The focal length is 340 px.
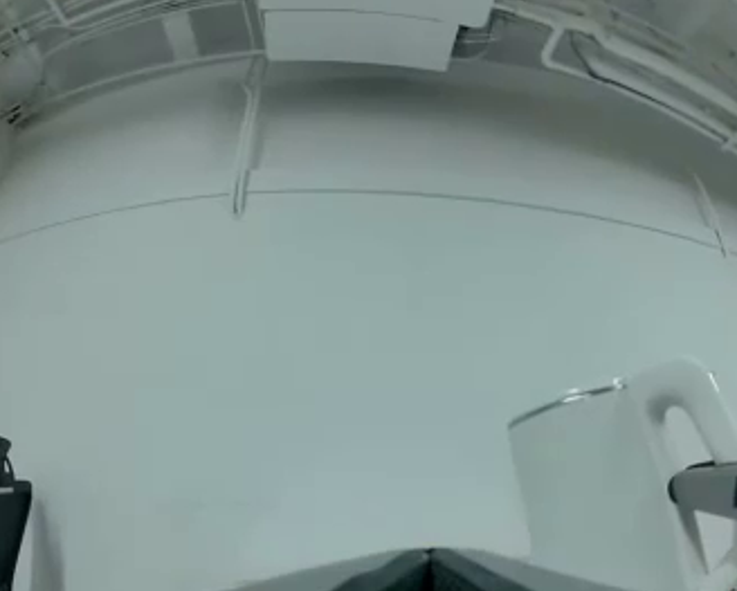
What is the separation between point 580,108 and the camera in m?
1.833

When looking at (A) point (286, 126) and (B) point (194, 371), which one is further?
(A) point (286, 126)

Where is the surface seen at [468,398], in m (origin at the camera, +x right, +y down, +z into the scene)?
(0.305, 0.311, 0.966)

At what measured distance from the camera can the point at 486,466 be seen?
864mm

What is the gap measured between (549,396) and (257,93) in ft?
5.830

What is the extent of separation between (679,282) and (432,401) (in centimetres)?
138.0

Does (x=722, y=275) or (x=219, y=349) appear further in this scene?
(x=722, y=275)

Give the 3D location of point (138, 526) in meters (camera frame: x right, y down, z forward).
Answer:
(-0.723, 0.628, 0.776)

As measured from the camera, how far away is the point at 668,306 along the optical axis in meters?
1.166

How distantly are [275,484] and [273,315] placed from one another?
1.703 feet

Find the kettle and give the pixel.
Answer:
[603, 486]

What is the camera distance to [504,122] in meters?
1.649

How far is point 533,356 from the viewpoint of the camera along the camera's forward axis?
1.038m

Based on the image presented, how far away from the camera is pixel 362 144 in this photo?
4.897 ft

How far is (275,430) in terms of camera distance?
921mm

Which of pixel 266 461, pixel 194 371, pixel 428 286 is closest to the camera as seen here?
pixel 266 461

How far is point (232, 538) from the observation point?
2.524 feet

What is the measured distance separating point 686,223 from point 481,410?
1703 mm
